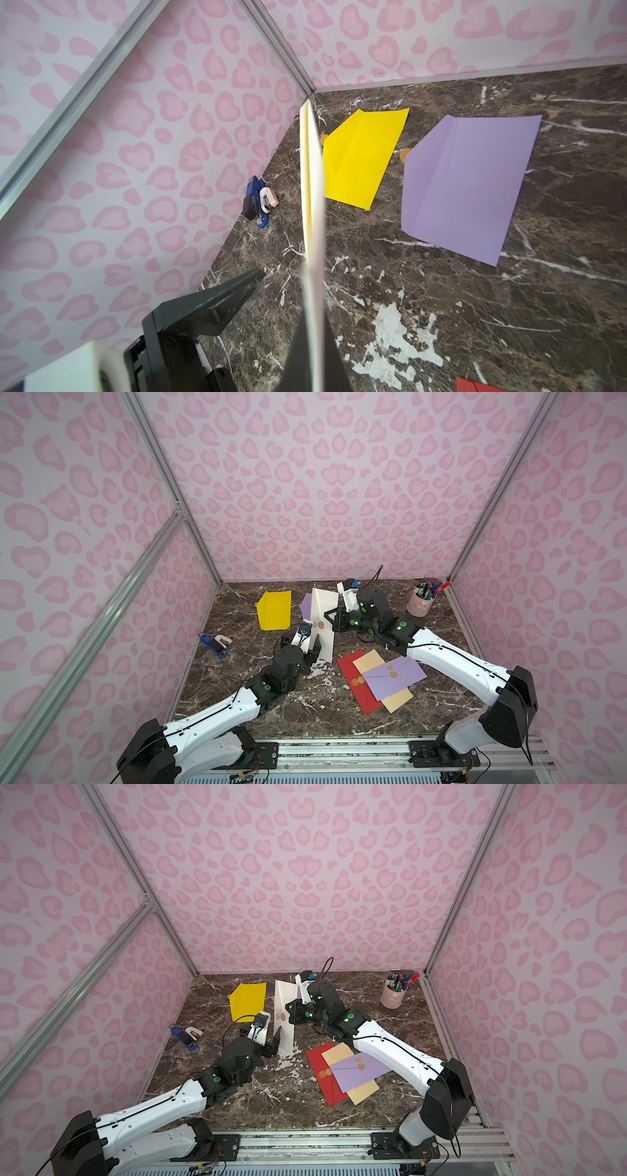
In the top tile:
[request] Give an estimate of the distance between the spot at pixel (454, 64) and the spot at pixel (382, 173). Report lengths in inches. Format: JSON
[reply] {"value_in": 10.1}
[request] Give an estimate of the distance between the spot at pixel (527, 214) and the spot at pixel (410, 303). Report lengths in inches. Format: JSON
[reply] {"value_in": 7.3}
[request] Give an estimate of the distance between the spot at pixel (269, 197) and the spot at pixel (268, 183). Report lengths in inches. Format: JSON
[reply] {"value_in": 3.0}
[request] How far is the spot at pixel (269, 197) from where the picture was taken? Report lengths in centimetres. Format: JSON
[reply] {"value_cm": 56.0}
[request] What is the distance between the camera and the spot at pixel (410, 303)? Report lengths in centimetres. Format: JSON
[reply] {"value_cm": 31.5}
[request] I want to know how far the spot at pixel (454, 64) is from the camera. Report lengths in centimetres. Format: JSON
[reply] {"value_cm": 44.2}
